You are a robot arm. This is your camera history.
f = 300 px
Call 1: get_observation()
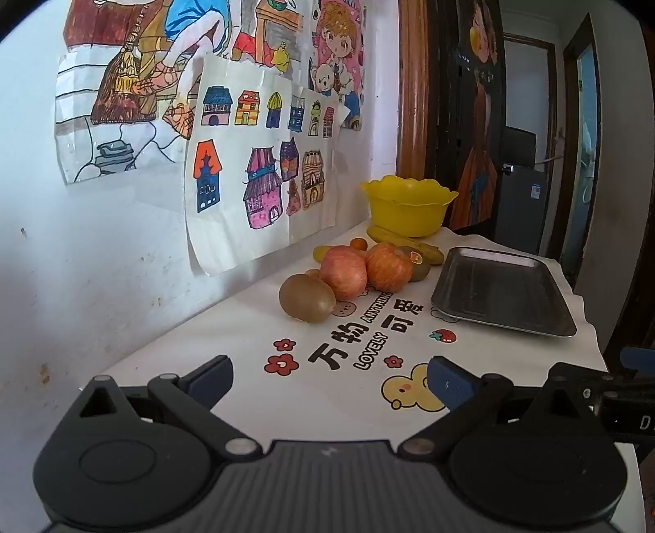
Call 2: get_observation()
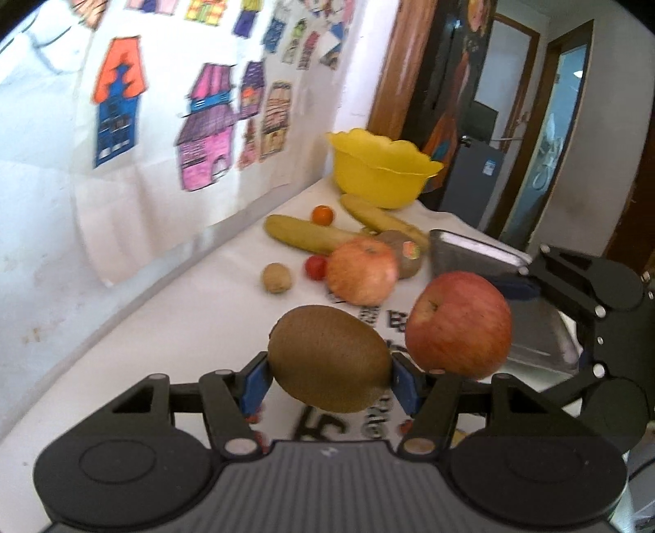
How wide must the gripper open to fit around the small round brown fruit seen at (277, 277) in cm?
approximately 2.7 centimetres
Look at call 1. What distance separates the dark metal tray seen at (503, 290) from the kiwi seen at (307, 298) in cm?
approximately 30.9 centimetres
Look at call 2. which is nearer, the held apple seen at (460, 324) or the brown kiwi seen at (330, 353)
the brown kiwi
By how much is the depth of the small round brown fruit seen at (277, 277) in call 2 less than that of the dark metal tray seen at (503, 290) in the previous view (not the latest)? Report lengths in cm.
16.4 centimetres
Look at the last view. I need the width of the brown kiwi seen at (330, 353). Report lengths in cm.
approximately 5.9 centimetres
